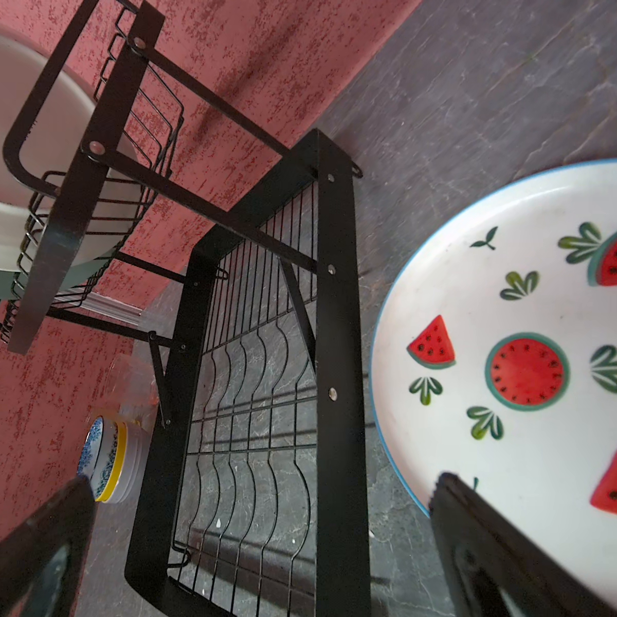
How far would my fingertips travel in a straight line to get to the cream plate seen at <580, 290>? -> 20.2 cm
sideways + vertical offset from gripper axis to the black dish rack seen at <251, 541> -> 0.3 cm left, then 25.8 cm down
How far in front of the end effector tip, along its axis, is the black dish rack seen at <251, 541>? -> 14.0 cm
